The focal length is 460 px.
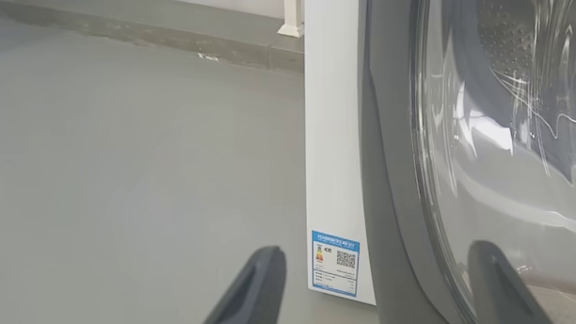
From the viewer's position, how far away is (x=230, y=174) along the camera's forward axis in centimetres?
91.7

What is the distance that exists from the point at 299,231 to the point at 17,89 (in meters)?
0.849

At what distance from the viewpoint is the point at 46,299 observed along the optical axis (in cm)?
69.7

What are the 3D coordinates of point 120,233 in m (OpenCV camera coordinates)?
(-0.260, 0.113, 0.800)

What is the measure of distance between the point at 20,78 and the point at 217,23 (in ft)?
1.641

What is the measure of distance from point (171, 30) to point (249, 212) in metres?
0.659

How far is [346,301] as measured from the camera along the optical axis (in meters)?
0.654

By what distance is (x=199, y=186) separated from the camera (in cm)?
89.4

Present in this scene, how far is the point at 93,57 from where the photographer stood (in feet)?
4.567

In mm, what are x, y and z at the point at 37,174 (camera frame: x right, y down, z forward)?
(-444, 24, 939)

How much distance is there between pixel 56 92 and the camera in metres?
1.221

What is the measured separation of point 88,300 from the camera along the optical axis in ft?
2.260

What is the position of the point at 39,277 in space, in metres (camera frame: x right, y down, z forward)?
(-0.346, 0.164, 0.731)

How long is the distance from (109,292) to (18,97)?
70.7cm

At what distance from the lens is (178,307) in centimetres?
66.9

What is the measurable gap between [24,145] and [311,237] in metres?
0.698

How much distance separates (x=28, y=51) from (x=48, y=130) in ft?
1.577

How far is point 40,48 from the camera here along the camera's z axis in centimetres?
144.0
